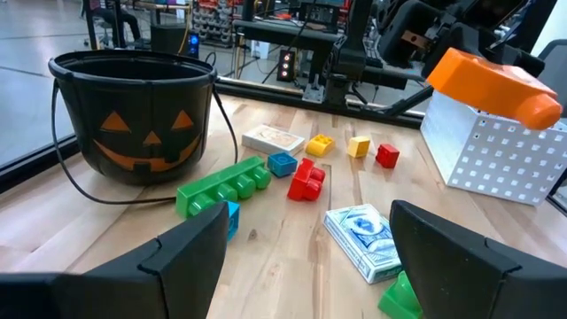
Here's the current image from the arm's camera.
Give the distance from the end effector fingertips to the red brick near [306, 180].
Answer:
Close to 26.4cm.
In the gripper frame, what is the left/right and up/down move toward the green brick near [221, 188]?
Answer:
It's 8.5cm left and 8.7cm down in the gripper's frame.
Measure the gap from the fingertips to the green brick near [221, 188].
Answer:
Around 24.0cm to the green brick near [221, 188].
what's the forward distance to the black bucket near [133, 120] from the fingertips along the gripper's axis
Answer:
21.0cm more.
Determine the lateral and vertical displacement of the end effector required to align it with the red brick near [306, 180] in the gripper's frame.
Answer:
The alignment correction needed for the red brick near [306, 180] in the gripper's frame is 1.6cm right and 9.4cm down.
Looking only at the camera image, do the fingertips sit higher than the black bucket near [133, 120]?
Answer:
No.
